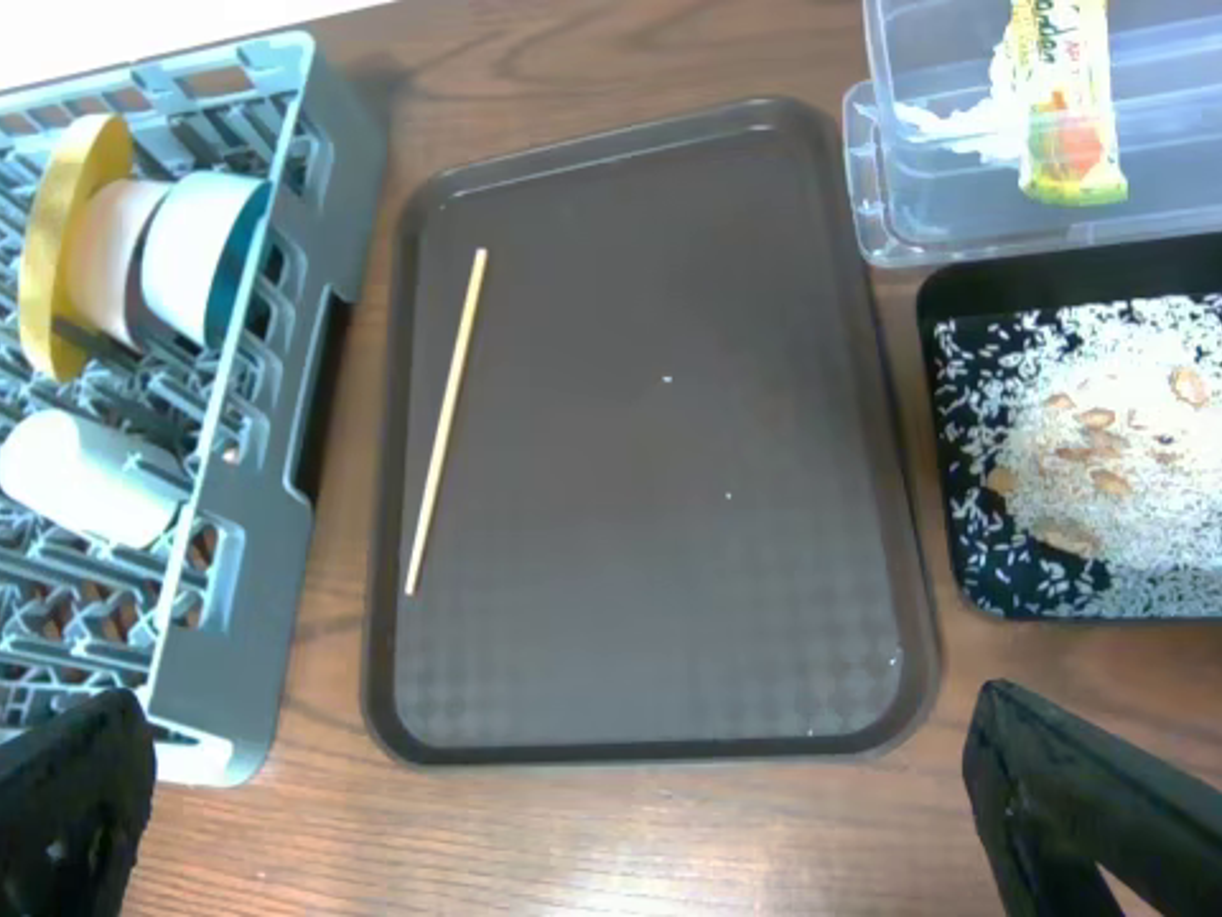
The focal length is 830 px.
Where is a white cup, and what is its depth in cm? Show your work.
Location: (72, 472)
Edge pixels: (71, 527), (109, 428)
Size in the image = sqrt((109 - 71)^2 + (527 - 428)^2) = 106 px
Real size: about 6.4 cm
Distance = focal length * real size / size in the image = 830 * 6.4 / 106 = 50.1 cm
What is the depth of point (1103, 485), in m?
0.399
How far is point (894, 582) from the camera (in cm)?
41.2
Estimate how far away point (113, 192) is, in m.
0.517
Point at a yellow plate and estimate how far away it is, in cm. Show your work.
Location: (87, 164)
Edge pixels: (44, 372), (95, 115)
Size in the image = sqrt((95 - 44)^2 + (372 - 115)^2) = 262 px
Real size: about 16.6 cm
Distance = focal length * real size / size in the image = 830 * 16.6 / 262 = 52.6 cm
